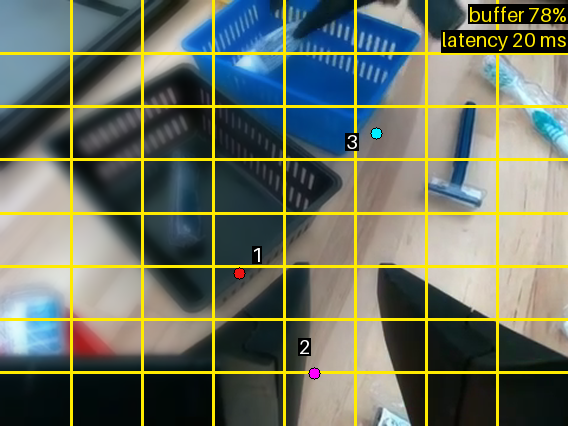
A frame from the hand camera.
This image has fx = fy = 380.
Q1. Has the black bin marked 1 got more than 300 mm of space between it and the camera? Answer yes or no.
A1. no

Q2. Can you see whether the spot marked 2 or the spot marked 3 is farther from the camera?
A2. the spot marked 3

